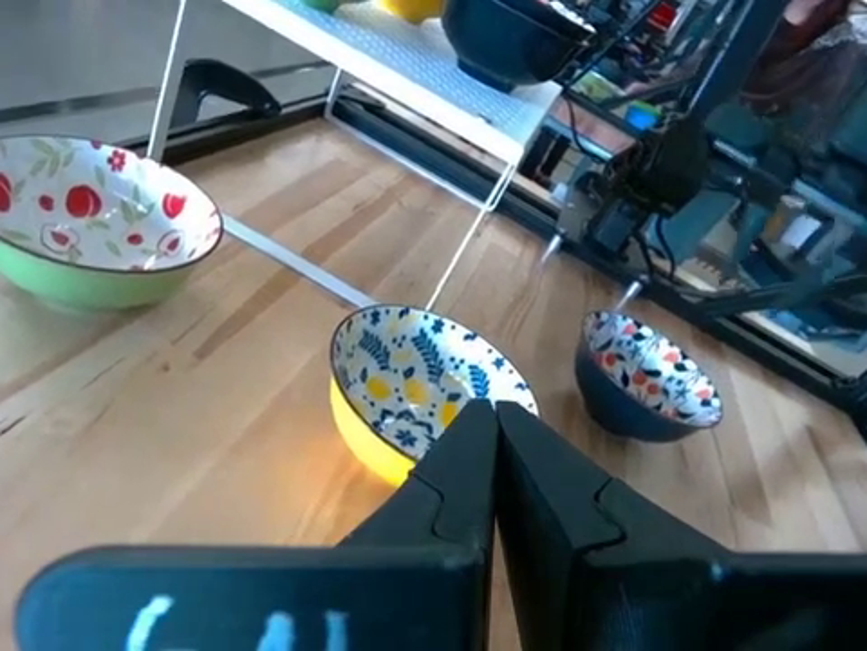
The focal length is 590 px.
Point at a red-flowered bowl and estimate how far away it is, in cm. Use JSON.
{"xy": [618, 355], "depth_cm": 47.2}
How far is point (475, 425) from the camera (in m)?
0.092
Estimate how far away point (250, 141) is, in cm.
54.9
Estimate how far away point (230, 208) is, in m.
0.446
